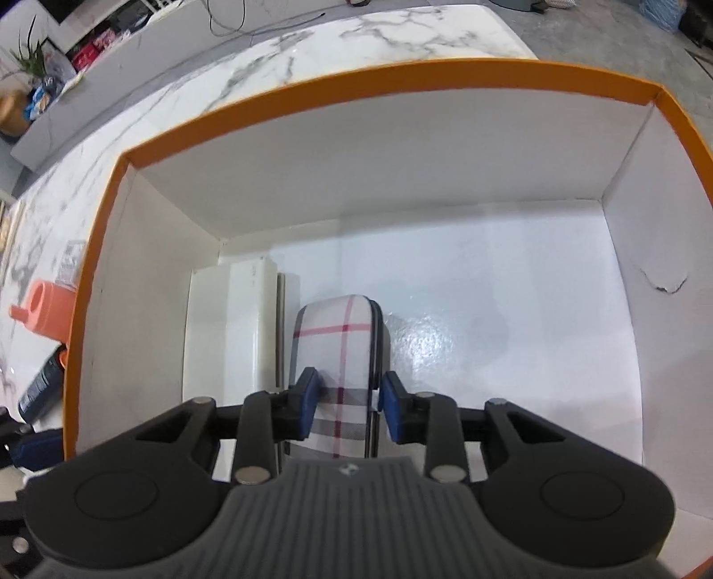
The orange cardboard box located at (x=401, y=80) is how far from the camera, in mm? Reply in plain English. Roughly 115 mm from the viewpoint.
Please compare pixel (x=530, y=323) and pixel (x=414, y=417) and say which is nearer to the camera. Reply in plain English. Pixel (x=414, y=417) is nearer the lens.
Distance from camera to pixel (x=212, y=44) minus distance to pixel (x=75, y=394): what is it, in mm? Reply in plain English. Around 1067 mm deeper.
Estimate the distance from the camera to pixel (x=635, y=339). [mm] Reply in plain English. Depth: 153 mm.
